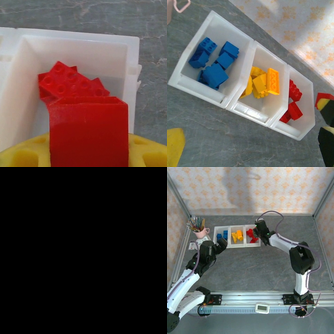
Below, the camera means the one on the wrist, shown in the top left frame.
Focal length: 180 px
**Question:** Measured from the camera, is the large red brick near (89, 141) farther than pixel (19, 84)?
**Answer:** no

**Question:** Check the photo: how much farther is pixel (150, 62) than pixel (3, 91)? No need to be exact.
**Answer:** 0.08 metres

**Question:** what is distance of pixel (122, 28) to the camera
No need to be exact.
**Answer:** 0.26 metres

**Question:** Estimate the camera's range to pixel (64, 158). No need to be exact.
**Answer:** 0.07 metres

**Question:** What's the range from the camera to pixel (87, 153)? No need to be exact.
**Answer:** 0.07 metres

